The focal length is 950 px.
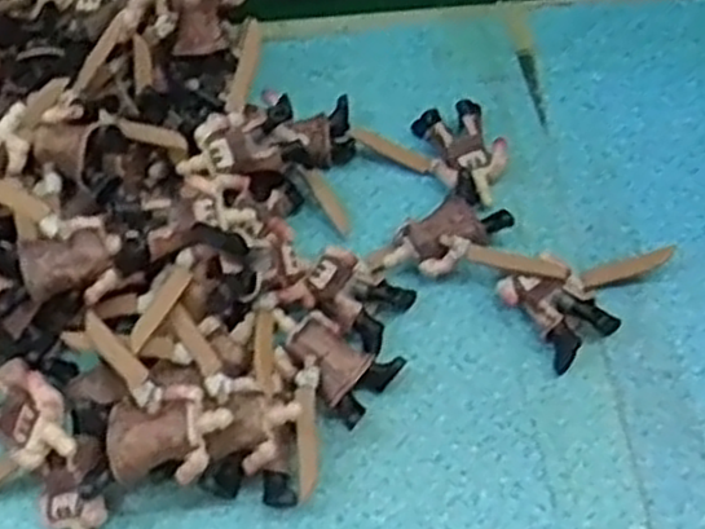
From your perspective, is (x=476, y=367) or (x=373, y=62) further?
(x=373, y=62)

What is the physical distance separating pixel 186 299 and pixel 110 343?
0.04m

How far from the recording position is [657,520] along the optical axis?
0.39m

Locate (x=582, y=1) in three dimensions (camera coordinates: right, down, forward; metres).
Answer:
(0.136, -0.155, 0.548)

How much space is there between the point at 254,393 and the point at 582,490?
142 mm

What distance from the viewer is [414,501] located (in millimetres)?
400

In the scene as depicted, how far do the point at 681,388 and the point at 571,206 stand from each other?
10.6 centimetres

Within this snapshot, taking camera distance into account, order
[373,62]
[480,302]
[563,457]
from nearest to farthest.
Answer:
1. [563,457]
2. [480,302]
3. [373,62]

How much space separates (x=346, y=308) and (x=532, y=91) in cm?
17.4

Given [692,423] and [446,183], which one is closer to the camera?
[692,423]

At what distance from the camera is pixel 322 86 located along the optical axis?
0.53 metres

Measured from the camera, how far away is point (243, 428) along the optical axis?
0.38m

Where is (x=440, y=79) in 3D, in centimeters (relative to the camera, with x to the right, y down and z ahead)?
(4.9, -10.3, 52.2)

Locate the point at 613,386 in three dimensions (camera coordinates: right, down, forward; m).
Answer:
(0.116, 0.054, 0.420)

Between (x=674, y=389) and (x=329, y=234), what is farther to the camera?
(x=329, y=234)

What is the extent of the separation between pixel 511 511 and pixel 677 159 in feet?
0.68

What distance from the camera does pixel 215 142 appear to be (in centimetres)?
44.5

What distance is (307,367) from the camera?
16.03 inches

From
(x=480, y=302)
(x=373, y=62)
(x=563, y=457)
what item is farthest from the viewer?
(x=373, y=62)

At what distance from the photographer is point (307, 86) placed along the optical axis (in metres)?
0.53

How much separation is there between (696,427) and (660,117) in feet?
0.58

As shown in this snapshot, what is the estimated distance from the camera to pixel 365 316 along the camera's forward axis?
1.405ft

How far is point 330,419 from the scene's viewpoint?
41.8 centimetres
